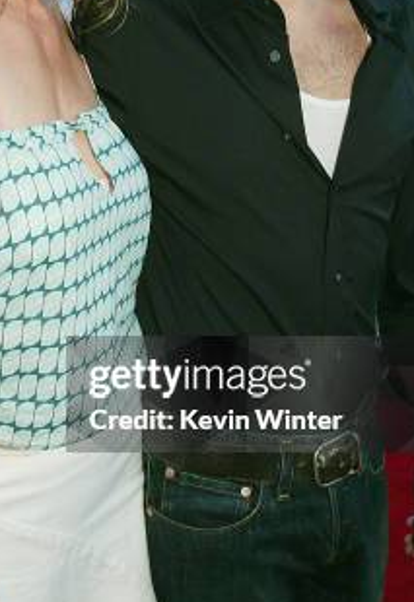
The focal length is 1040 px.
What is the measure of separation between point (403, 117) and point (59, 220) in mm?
767

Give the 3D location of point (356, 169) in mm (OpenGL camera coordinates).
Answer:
(246, 216, -1714)

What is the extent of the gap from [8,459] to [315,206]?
0.65m

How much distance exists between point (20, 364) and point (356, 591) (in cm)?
80

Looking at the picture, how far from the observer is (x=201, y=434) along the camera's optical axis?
1.67 metres

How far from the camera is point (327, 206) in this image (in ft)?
5.54

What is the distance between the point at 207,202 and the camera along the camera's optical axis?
64.7 inches

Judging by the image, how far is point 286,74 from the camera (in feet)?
5.45

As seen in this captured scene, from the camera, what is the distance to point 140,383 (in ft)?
5.37

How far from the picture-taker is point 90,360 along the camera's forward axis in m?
1.42

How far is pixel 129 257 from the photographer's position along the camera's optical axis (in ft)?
4.95

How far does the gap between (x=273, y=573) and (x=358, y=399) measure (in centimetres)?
33

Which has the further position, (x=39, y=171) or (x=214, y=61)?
(x=214, y=61)

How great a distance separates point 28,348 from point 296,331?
0.55m

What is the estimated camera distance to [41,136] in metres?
1.28

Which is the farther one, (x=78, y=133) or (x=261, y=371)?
(x=261, y=371)

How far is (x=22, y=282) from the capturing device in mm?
1263

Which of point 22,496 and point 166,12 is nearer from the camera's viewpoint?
point 22,496

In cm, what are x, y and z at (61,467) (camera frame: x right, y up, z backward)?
(-19, -22, -140)

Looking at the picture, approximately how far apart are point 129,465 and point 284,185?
50cm

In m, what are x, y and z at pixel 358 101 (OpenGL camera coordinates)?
(0.25, 0.33, -1.73)
